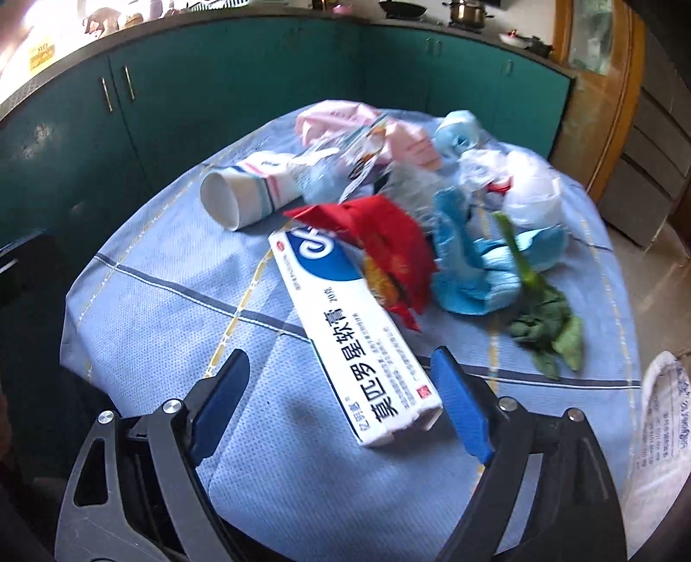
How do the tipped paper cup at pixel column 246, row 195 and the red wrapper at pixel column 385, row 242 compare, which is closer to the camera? The red wrapper is closer.
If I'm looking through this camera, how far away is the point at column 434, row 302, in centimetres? Estimated at 15.9 centimetres.
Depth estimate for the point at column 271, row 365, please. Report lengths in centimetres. Close to 13.6 centimetres.
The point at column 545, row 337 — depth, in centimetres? I'd say 12.6 centimetres.
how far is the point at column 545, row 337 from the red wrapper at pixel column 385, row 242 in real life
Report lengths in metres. The distance is about 0.118 metres.
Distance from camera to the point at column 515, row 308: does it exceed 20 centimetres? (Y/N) N
